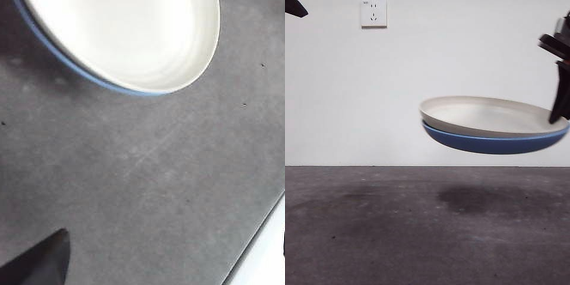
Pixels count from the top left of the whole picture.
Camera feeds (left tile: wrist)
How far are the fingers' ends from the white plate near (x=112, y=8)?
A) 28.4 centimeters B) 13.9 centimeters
A
